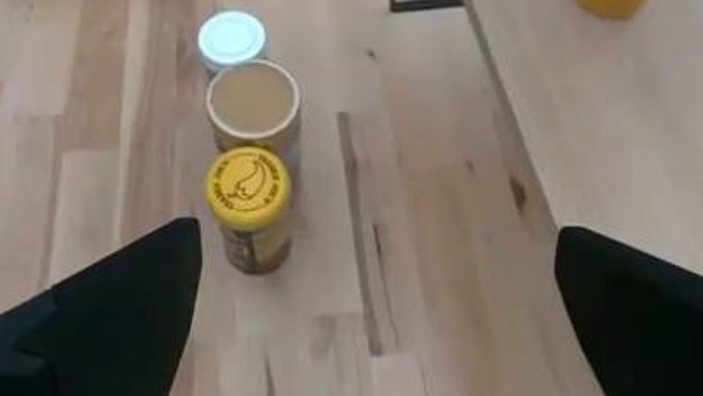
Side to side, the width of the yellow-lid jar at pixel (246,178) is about 0.042 m.
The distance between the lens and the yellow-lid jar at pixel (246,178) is 0.325 m.
